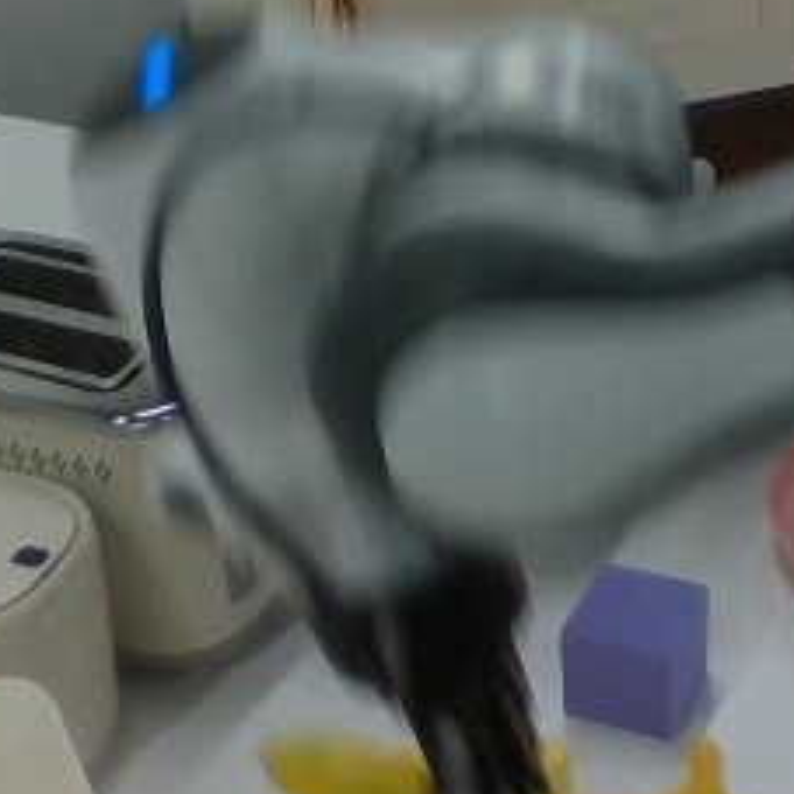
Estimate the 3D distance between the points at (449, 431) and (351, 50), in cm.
13.3
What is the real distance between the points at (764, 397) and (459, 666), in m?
0.21
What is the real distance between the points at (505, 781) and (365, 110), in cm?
26.5
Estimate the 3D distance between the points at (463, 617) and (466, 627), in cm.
0.4
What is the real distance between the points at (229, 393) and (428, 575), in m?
0.10
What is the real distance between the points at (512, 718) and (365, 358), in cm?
24.2
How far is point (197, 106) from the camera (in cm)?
58.7
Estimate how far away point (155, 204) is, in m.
0.60
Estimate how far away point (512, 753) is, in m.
0.73
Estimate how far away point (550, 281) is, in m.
0.51
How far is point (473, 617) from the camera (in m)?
0.69
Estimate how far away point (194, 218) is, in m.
0.60
